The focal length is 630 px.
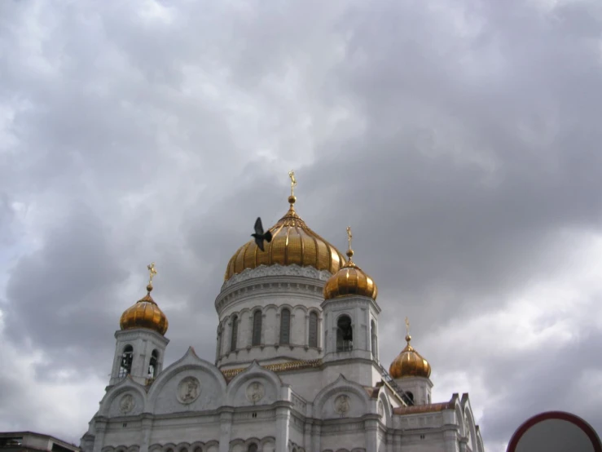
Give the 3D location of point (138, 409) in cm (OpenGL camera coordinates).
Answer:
(-746, -842, -2880)

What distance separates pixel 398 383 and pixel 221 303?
37.2 ft

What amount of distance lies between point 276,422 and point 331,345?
4872 mm

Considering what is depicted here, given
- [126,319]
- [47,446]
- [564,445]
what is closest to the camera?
[564,445]

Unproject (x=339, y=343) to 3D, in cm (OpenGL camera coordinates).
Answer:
(179, -551, -2930)

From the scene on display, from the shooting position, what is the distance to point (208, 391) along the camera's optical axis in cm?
2783

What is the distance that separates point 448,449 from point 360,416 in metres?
3.94

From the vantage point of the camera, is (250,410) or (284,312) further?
(284,312)

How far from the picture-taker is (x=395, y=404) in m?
29.8

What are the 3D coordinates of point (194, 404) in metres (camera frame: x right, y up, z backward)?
(-4.74, -7.91, -27.78)

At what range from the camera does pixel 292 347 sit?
3253cm

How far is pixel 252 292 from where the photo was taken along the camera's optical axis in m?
34.5

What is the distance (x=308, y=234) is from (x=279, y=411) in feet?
44.0

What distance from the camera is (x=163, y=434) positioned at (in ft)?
90.6

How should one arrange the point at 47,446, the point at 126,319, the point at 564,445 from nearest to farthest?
the point at 564,445 → the point at 47,446 → the point at 126,319

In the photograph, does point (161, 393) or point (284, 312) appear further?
point (284, 312)

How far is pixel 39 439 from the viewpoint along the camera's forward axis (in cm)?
2550

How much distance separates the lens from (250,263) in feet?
116

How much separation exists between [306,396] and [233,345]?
6887 mm

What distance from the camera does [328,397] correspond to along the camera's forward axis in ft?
89.9

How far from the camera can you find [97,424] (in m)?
29.0

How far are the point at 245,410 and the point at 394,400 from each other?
300 inches

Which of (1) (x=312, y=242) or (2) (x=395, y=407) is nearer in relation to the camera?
(2) (x=395, y=407)
